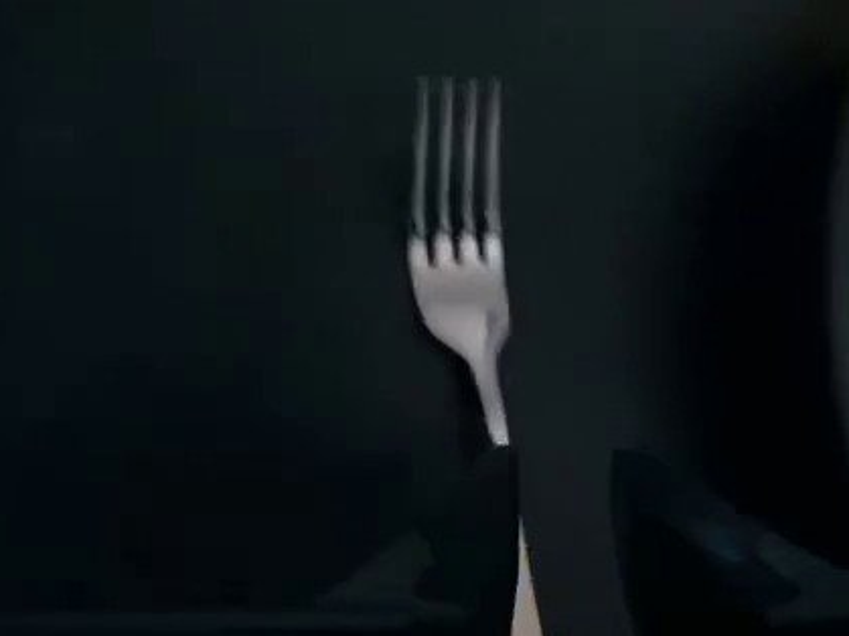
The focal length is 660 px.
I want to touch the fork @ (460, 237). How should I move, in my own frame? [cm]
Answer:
left by 2.2, up by 3.3 and forward by 4.7
